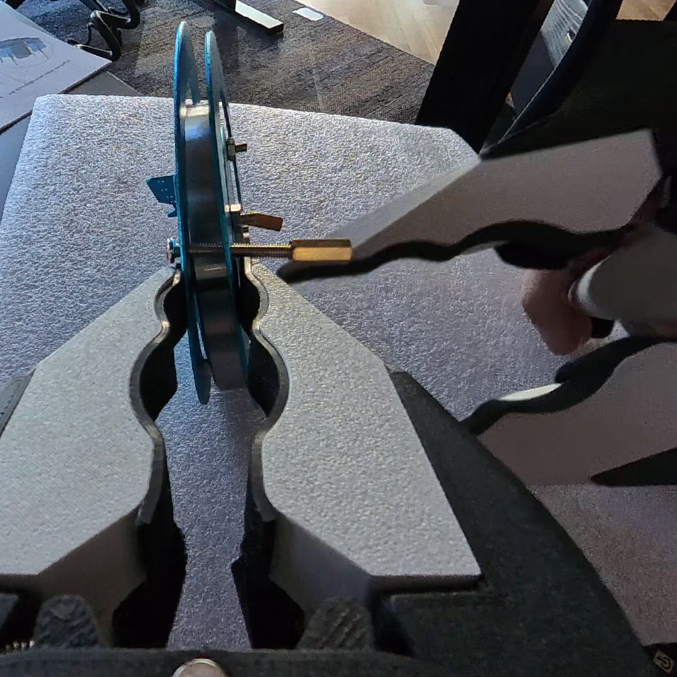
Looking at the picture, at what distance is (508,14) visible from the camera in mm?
548

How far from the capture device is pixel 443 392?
230 mm

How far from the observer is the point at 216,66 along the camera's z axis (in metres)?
0.139

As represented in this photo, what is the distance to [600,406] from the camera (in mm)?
156

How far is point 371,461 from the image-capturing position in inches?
3.24

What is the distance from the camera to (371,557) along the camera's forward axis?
0.228ft

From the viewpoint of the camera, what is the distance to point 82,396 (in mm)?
83
